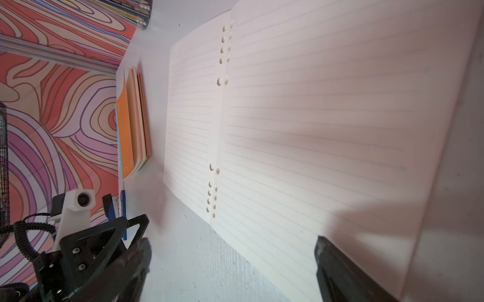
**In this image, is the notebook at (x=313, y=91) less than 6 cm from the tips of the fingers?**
no

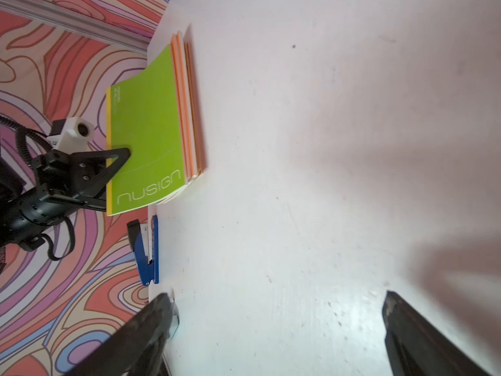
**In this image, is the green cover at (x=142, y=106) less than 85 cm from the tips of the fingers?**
yes

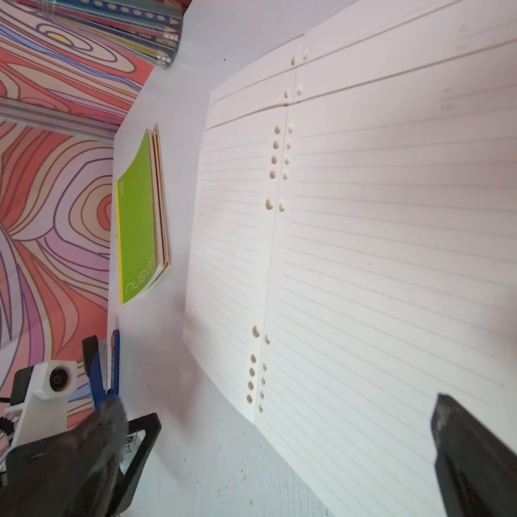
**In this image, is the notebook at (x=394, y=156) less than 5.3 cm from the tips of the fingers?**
no

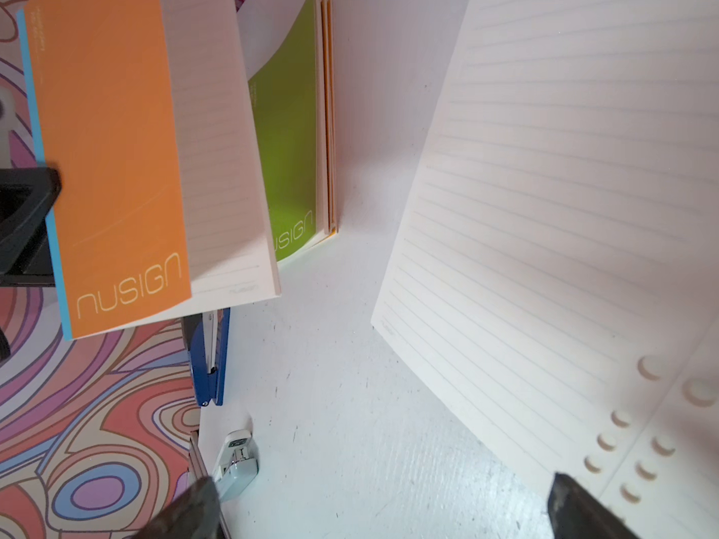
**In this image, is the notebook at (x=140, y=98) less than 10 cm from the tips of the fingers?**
no

